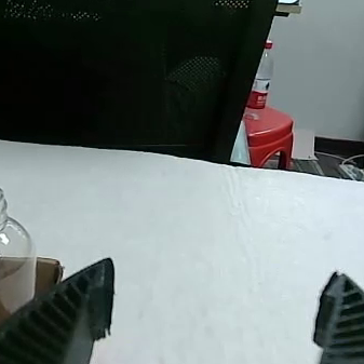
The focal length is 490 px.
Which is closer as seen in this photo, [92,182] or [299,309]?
[299,309]

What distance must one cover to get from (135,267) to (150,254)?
0.018 meters

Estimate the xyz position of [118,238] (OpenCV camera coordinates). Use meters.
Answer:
(-0.047, 0.041, 0.355)

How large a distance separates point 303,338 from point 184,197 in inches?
6.28

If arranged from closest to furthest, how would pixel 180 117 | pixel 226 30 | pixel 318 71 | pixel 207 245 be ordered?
pixel 207 245 → pixel 226 30 → pixel 180 117 → pixel 318 71

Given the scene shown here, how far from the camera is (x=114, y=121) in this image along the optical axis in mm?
618

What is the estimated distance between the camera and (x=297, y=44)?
2.033 metres

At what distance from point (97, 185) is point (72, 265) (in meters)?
0.103

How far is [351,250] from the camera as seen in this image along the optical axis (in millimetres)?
383

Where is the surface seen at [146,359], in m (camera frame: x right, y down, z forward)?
(-0.020, 0.098, 0.266)

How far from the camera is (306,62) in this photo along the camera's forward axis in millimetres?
2070

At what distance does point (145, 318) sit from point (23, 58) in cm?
37.9

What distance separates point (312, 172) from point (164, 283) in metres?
1.807

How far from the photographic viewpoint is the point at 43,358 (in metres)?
0.090

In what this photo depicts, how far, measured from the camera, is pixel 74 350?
0.099m

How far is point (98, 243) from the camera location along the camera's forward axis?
1.136 ft

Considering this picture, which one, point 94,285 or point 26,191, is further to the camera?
point 26,191

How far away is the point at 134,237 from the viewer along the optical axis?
1.176 ft

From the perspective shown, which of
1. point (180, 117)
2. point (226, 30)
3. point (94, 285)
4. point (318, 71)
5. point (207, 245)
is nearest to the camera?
point (94, 285)

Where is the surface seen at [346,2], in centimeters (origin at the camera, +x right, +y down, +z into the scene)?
(62.7, -68.7, 196.1)

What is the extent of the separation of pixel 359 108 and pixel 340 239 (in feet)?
6.359

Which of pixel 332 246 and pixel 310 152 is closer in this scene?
pixel 332 246

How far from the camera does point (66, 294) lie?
0.110 meters
